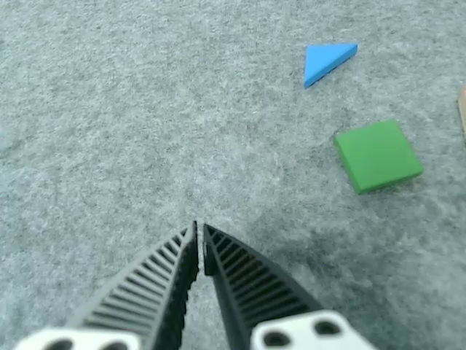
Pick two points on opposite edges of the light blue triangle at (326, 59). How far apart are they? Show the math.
Real size ≈ 2.1 cm
Endpoints: (316, 45), (333, 68)
Apparent size = sqrt((333 - 316)^2 + (68 - 45)^2) = 29 px
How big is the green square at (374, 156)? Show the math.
Real size ≈ 3.7 cm
Endpoints: (345, 166), (410, 144)
Apparent size = sqrt((410 - 345)^2 + (166 - 144)^2) = 69 px
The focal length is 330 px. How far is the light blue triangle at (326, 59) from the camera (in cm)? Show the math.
Distance = focal length * real size / apparent size = 330 * 2.1 / 29 = 23.9 cm
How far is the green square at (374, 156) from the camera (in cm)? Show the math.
Distance = focal length * real size / apparent size = 330 * 3.7 / 69 = 17.7 cm
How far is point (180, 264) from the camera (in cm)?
10.4
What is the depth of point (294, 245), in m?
0.18
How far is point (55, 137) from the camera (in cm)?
25.1
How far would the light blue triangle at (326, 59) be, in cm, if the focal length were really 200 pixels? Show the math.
Distance = focal length * real size / apparent size = 200 * 2.1 / 29 = 14.5 cm
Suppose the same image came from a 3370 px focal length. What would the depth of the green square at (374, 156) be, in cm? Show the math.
Distance = focal length * real size / apparent size = 3370 * 3.7 / 69 = 180.7 cm
